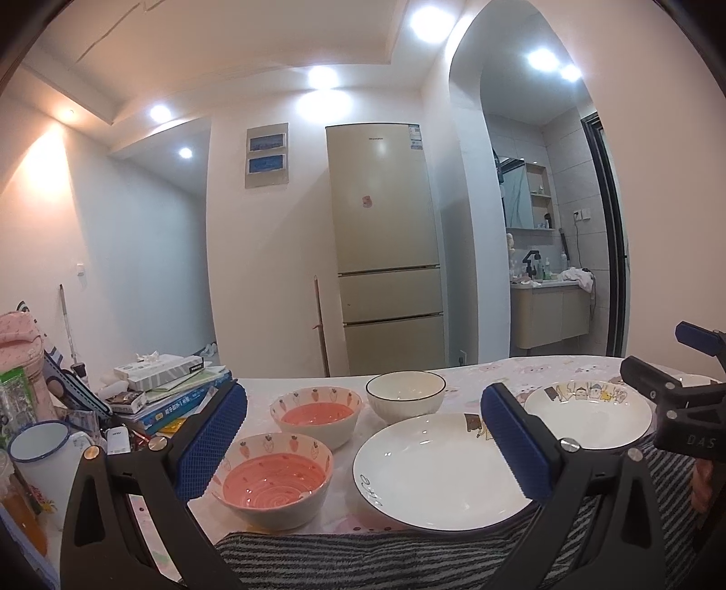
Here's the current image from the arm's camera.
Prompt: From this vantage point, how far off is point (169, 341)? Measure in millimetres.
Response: Roughly 2726 mm

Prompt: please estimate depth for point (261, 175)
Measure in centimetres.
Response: Roughly 172.9 cm

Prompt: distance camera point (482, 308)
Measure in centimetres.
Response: Roughly 150.9 cm

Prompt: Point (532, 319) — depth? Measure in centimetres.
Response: Roughly 153.9 cm

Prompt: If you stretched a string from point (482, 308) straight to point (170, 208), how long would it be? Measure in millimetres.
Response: Roughly 3609 mm

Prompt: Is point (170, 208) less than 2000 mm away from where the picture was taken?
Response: No

